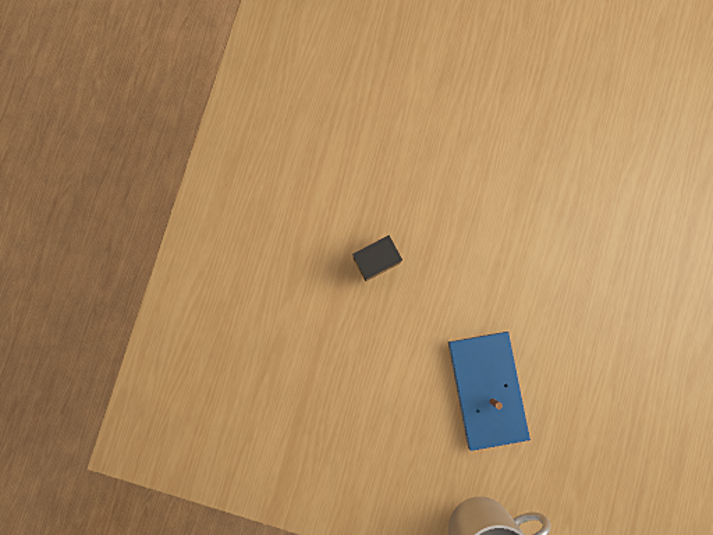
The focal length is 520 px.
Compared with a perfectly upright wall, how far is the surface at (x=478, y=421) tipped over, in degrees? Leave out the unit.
90
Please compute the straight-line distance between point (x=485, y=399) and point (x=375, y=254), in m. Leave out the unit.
0.246
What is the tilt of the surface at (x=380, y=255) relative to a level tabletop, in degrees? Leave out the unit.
0
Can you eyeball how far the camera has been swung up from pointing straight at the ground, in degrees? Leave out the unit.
5
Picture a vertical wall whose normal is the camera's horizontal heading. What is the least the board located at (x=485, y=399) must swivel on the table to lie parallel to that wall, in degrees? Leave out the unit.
80
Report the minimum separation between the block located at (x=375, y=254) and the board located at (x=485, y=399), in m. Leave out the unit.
0.128
